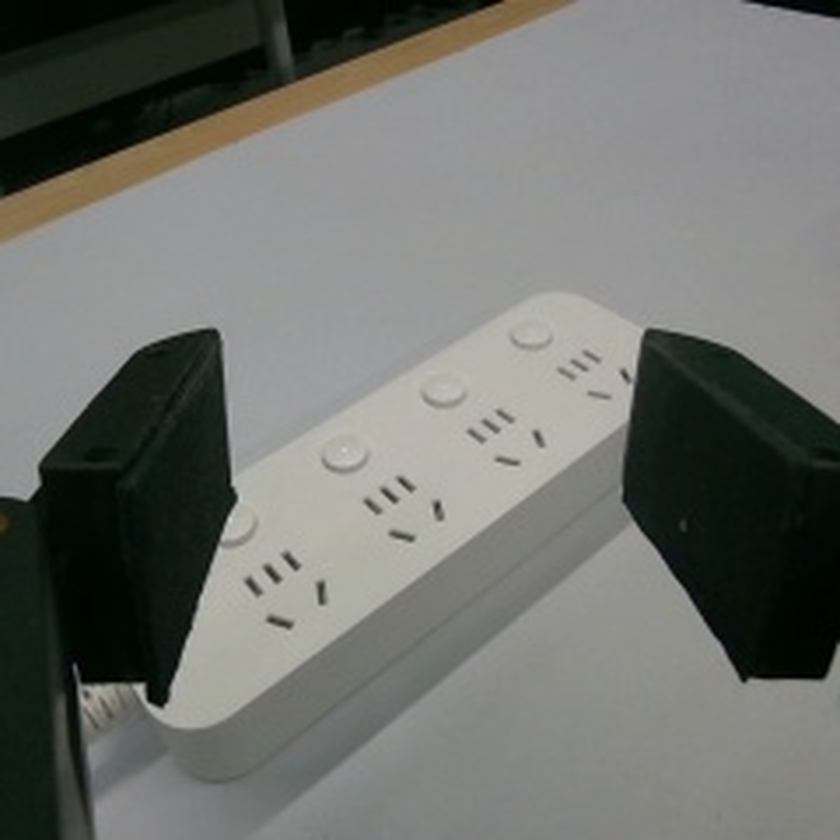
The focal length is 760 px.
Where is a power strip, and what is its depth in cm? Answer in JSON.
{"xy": [411, 498], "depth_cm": 23.0}
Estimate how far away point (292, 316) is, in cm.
35.5
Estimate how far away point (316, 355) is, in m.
0.333
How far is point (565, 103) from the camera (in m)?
0.500
